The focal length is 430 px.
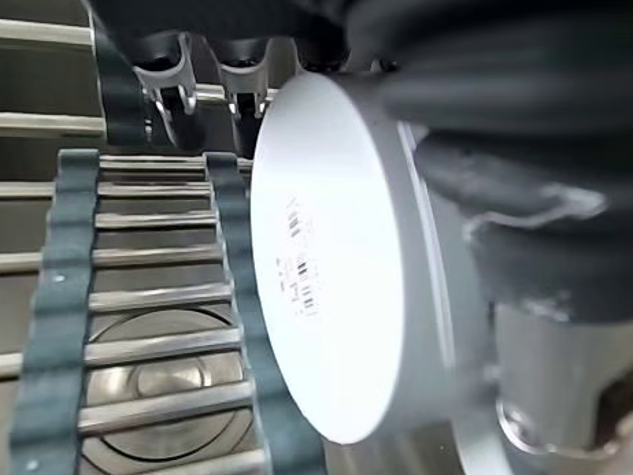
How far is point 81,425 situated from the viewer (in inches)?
4.52

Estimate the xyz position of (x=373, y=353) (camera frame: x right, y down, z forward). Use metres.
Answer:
(0.010, 0.021, 0.076)

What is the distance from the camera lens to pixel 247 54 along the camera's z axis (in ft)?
0.396

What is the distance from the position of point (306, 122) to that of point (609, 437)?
0.271ft

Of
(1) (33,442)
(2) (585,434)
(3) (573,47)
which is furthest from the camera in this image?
(1) (33,442)

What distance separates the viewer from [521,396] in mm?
75

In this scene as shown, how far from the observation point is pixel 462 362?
7.3 centimetres

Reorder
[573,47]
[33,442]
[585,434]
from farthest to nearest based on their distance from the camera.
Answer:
[33,442] > [585,434] > [573,47]

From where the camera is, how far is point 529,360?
69 mm

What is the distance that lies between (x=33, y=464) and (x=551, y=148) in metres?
0.130

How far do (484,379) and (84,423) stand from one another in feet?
0.346

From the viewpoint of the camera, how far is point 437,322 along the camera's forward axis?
0.237ft

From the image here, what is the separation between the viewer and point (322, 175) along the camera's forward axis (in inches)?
3.35

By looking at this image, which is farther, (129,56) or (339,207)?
(129,56)

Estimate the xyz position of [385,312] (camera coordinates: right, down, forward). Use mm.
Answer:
(12, 13, 73)

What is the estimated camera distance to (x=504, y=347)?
0.071 metres

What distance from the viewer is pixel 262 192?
11.6 cm

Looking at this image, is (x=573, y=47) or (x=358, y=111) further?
(x=358, y=111)

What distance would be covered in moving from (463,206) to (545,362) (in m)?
0.028

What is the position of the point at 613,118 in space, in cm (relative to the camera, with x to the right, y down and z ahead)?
(3.5, -1.4, 5.0)

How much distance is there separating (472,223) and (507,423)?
4.2cm

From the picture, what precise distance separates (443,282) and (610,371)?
0.030m

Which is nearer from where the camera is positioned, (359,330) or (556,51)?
(556,51)
